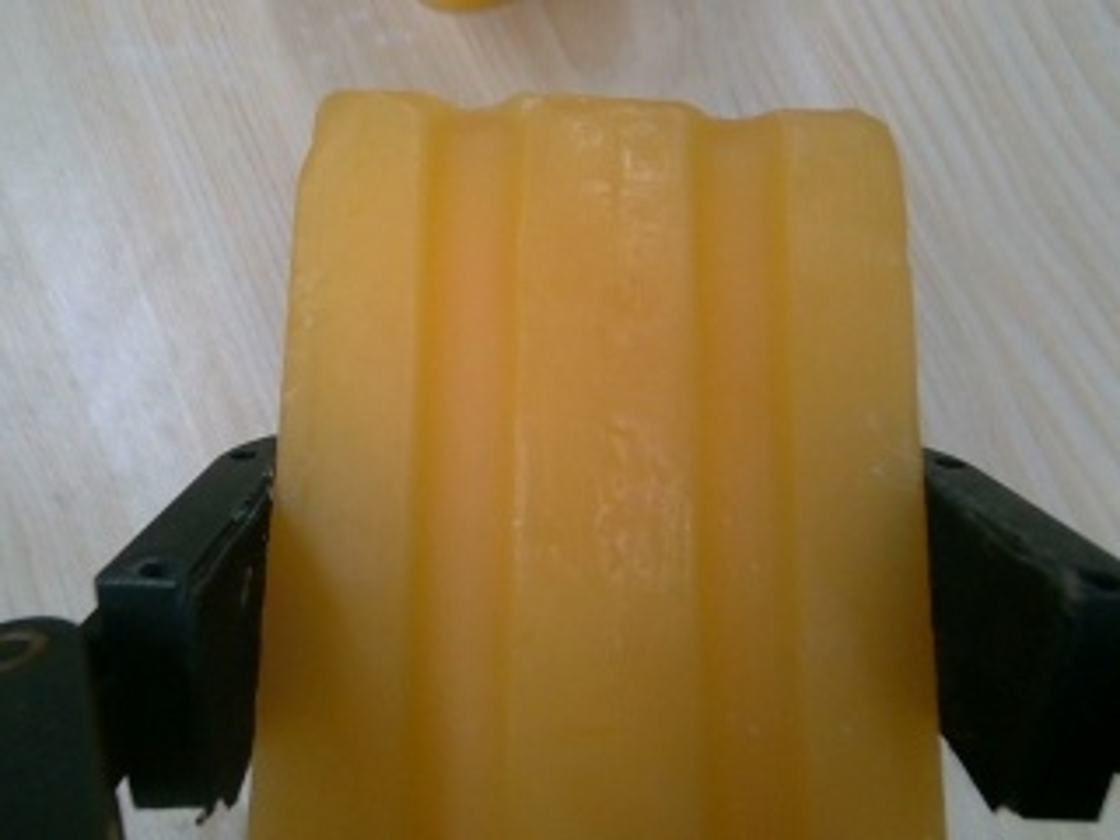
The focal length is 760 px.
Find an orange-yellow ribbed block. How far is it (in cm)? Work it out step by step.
Position in the image: (596, 596)
Edges: (281, 467), (918, 467)
Size in the image = 918 - 281 = 637 px
True size ~ 6.7 cm
Distance = focal length * true size / size in the image = 760 * 6.7 / 637 = 8.0 cm
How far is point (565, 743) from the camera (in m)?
0.073
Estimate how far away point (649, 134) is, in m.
0.084
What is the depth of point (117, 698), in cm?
6.5
